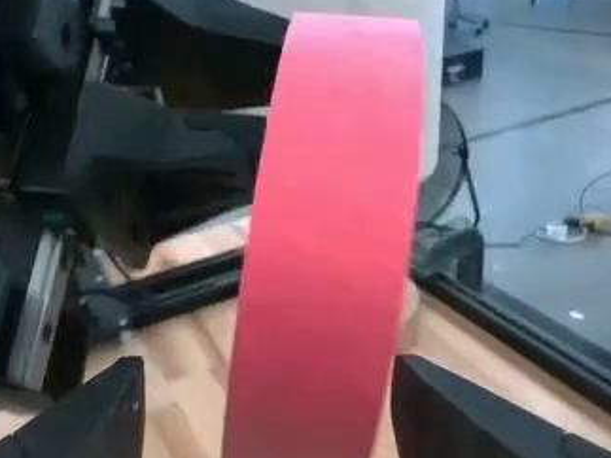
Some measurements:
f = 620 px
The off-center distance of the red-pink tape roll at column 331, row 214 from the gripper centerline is 5 mm right.
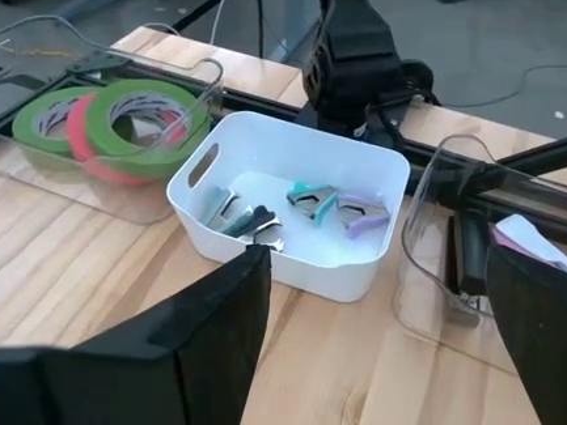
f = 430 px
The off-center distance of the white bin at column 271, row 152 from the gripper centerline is 89 mm left.
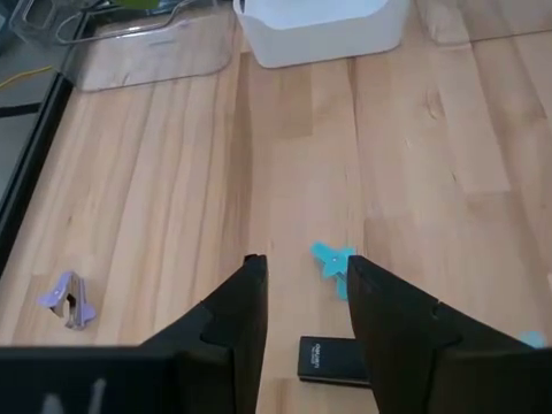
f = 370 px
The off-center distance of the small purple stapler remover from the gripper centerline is 206 mm left.
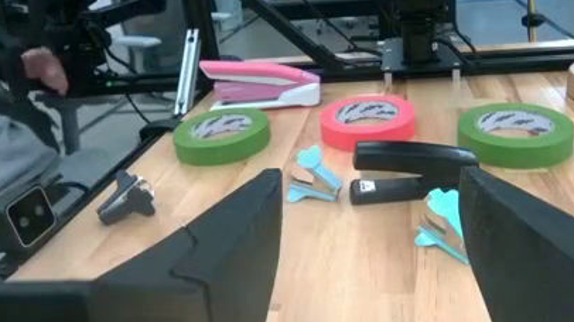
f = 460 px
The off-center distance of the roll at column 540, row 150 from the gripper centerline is 196 mm right.
